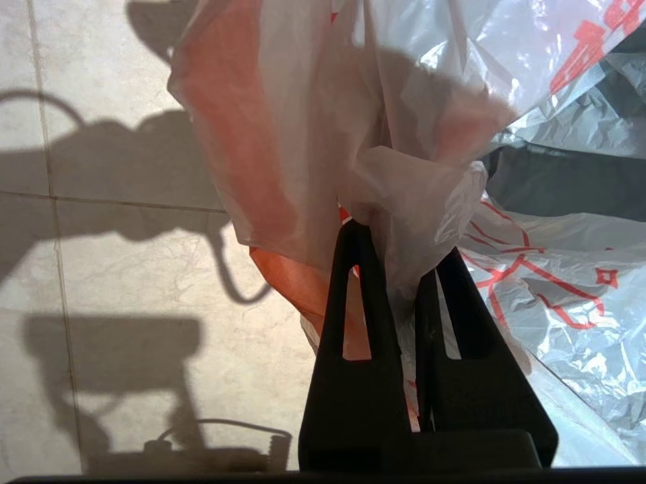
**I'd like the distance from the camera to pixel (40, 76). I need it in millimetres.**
360

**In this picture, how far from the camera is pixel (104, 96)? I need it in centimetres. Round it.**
37

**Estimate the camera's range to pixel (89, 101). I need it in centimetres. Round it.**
37

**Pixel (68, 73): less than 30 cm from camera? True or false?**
False

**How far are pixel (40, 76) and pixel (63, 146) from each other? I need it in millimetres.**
54

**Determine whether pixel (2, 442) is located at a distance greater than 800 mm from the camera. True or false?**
False

